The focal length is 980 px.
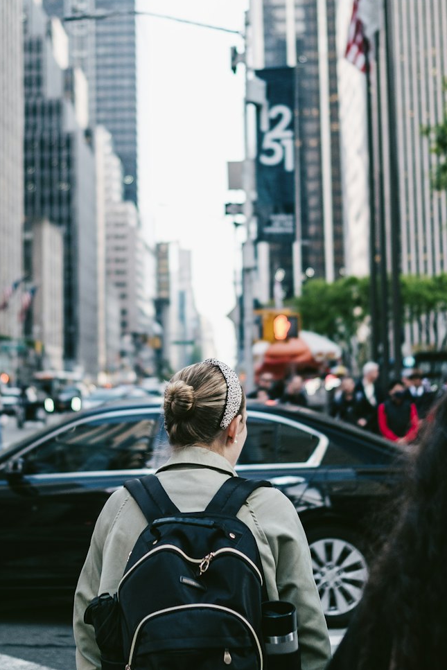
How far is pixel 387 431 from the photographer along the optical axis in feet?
43.1

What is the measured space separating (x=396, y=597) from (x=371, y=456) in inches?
232

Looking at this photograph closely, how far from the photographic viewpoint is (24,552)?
277 inches

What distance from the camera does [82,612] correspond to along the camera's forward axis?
2.52 m

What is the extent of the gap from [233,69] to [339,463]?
583 inches

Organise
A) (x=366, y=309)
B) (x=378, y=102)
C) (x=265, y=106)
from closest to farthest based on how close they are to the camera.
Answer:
(x=265, y=106) → (x=378, y=102) → (x=366, y=309)

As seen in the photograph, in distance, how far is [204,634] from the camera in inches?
78.0

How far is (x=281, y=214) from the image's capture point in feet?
62.0

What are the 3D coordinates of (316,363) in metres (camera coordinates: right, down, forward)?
(3.32, 1.01, 35.17)

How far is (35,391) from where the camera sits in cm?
5273

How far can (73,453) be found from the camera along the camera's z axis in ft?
24.1

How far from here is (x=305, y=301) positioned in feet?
253

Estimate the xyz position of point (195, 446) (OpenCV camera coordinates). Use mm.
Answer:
(-71, 277, 2434)

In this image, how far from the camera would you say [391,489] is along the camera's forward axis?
68.0 inches

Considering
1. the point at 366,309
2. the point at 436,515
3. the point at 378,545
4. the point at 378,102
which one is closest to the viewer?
the point at 436,515

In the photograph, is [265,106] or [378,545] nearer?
[378,545]

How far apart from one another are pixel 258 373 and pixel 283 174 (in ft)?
37.2

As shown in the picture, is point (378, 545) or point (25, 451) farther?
point (25, 451)

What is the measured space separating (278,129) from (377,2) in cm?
336

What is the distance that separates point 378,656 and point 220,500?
781 mm

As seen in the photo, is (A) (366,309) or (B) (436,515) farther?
(A) (366,309)

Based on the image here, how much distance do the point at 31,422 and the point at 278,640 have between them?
44.6 metres

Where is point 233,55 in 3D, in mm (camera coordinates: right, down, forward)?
(217, -5839, 20242)
